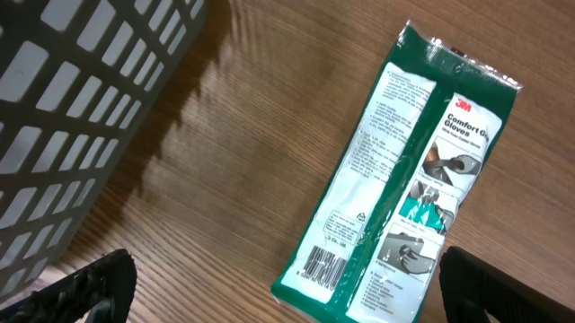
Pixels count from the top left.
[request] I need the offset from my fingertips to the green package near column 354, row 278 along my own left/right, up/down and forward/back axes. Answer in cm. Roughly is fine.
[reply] Right by 6 centimetres / down by 14 centimetres / forward by 12 centimetres
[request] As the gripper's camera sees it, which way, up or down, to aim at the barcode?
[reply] Down
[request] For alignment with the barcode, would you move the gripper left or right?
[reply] Right
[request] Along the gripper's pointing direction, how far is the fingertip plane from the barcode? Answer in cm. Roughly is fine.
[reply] 13 centimetres
